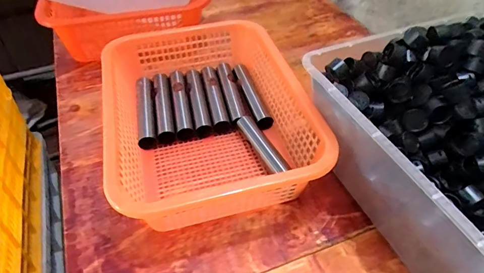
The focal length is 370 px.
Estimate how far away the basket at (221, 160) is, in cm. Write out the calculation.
Edge pixels: (102, 142), (338, 142)
Actual size ~ 33.2 cm
Size in pixels = 338 - 102 = 236 px
Distance from the camera = focal length * actual size / size in pixels = 370 * 33.2 / 236 = 52.1 cm
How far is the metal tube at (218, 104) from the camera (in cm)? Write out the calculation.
Edge pixels: (209, 66), (223, 132)
Actual size ~ 10.7 cm
Size in pixels = sqrt((223 - 209)**2 + (132 - 66)**2) = 67 px
Distance from the camera = focal length * actual size / size in pixels = 370 * 10.7 / 67 = 59.1 cm
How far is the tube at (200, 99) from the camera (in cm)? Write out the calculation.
Edge pixels: (192, 69), (205, 137)
Actual size ~ 10.7 cm
Size in pixels = sqrt((205 - 192)**2 + (137 - 69)**2) = 69 px
Distance from the camera = focal length * actual size / size in pixels = 370 * 10.7 / 69 = 57.4 cm
